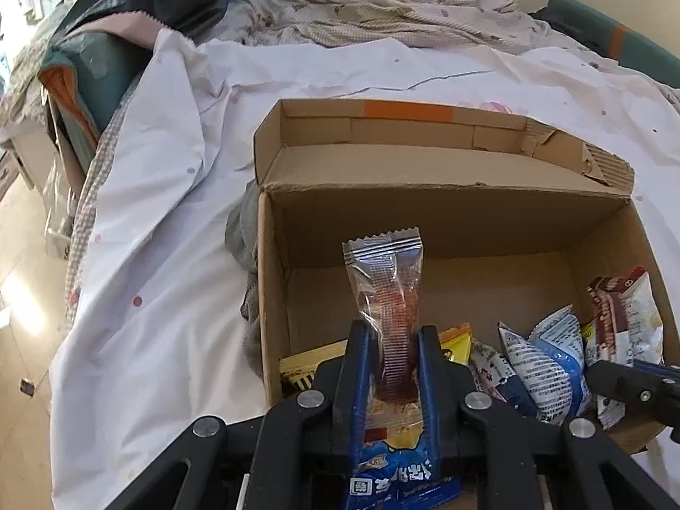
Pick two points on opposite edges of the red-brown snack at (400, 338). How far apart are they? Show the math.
True size: about 6.1 cm
Edges: (380, 234), (413, 401)
Apparent size = sqrt((413 - 380)^2 + (401 - 234)^2) = 170 px
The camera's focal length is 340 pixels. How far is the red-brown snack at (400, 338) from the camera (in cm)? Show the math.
Distance from the camera = focal length * true size / apparent size = 340 * 6.1 / 170 = 12.2 cm
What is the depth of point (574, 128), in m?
0.506
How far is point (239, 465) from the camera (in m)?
0.062
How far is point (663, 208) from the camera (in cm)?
40.8
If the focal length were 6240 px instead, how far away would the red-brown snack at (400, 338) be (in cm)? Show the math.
Distance from the camera = focal length * true size / apparent size = 6240 * 6.1 / 170 = 223.9 cm
